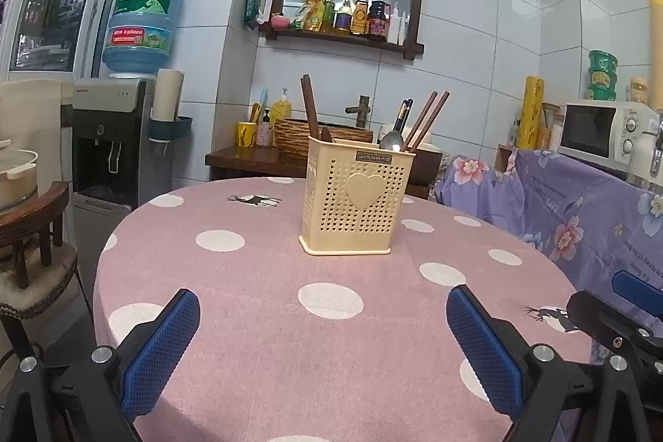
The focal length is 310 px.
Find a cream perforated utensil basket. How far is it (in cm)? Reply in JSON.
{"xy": [354, 195], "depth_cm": 40.7}
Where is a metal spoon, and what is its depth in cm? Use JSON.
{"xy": [392, 138], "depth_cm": 45.6}
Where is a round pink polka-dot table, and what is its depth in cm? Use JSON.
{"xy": [271, 357], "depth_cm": 22.7}
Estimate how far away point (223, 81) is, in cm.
106.0
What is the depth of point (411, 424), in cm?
17.2
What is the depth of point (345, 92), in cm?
138.4
